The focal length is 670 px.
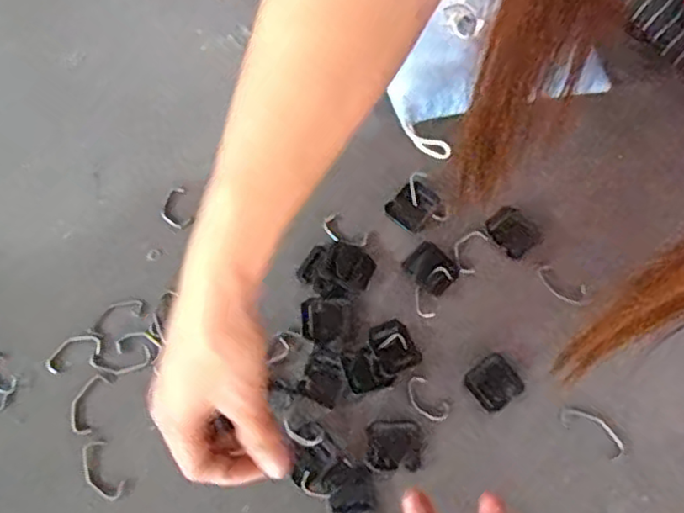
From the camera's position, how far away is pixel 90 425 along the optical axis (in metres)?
0.414

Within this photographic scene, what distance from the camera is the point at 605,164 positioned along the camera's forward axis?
484mm

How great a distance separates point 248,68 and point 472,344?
9.43 inches

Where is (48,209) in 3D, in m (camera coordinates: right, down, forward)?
(-0.209, -0.033, 0.465)

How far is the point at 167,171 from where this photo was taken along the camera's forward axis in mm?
480

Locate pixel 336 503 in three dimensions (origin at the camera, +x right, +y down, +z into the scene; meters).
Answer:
(-0.003, 0.149, 0.402)

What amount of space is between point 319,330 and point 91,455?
163 millimetres

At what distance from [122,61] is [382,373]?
317mm

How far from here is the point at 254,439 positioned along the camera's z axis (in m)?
0.347

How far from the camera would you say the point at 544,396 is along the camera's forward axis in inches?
17.00

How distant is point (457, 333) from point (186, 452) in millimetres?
193

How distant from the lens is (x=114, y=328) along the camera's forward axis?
1.438 ft

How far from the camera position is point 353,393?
1.401ft

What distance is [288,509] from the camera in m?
0.404

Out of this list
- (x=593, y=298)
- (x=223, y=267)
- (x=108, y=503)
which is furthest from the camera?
(x=593, y=298)

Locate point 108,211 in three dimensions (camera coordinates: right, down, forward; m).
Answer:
(-0.166, -0.032, 0.468)

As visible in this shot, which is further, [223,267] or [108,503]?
[108,503]

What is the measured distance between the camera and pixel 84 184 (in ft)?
1.552

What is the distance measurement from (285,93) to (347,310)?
18.9 cm

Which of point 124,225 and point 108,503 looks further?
point 124,225

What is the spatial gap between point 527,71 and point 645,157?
104 mm

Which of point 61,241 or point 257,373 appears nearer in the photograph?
point 257,373

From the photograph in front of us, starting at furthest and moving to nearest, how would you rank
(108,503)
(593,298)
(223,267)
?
(593,298) → (108,503) → (223,267)
